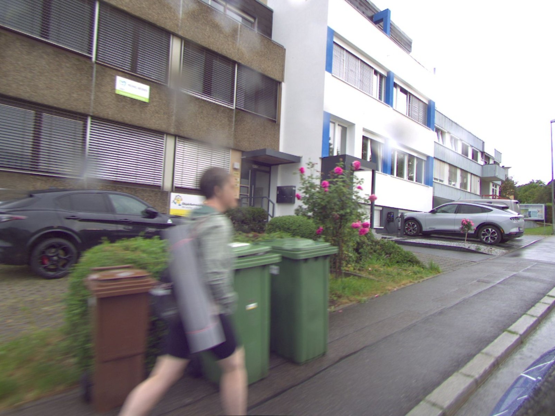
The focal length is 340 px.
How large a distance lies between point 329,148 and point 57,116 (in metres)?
9.08

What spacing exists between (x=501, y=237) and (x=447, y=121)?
21.2m

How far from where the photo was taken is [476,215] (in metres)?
14.0

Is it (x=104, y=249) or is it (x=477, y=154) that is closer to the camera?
(x=104, y=249)

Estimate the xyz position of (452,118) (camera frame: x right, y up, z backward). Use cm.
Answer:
(1596, 789, -3259)

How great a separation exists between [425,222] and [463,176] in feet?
76.2

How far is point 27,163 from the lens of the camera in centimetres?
830

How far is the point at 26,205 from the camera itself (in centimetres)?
586

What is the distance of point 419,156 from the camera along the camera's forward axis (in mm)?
20947

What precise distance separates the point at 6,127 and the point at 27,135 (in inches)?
18.5

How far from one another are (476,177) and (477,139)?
3853 mm

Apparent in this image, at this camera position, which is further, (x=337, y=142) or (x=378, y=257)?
(x=337, y=142)

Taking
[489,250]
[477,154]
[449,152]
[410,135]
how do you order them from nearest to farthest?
[489,250], [410,135], [449,152], [477,154]

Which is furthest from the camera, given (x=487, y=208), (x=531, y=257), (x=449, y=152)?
(x=449, y=152)

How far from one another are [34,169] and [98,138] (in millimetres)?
1825

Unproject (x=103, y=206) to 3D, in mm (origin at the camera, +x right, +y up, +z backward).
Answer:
(-3556, 35, -6834)

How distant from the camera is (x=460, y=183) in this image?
34563mm

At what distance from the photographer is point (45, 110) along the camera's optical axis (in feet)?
28.2

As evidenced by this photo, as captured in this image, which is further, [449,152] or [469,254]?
[449,152]

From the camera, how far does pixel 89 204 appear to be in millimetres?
6620

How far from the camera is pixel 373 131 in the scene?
634 inches

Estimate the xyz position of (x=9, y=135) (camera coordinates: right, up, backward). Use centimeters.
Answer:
(-657, 172, -802)

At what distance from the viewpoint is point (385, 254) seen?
8199mm
